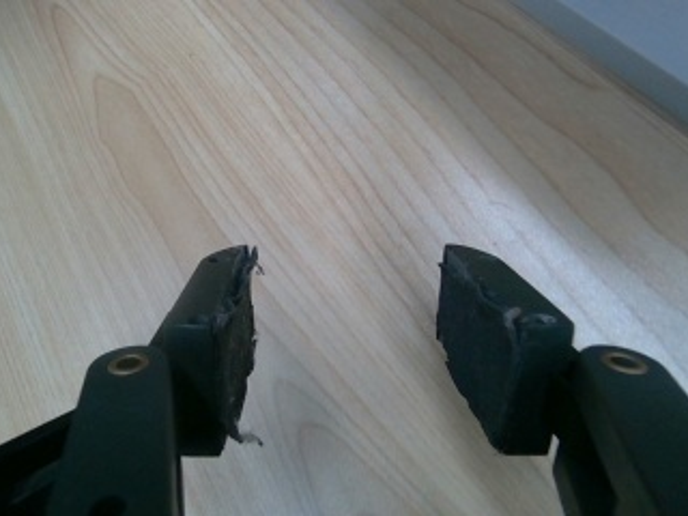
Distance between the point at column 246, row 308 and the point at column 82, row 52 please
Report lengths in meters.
about 0.188 metres
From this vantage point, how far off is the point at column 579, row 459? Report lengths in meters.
about 0.069 metres
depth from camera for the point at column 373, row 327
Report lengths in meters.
about 0.142 metres
